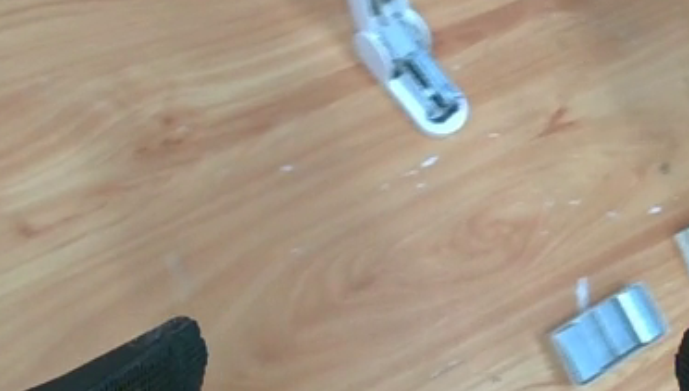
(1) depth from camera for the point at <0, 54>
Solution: 0.382 m
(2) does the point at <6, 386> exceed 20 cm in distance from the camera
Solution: yep
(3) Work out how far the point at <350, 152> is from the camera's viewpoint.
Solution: 0.395 m
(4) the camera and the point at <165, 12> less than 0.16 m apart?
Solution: nope
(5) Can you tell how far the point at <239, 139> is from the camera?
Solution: 0.388 m
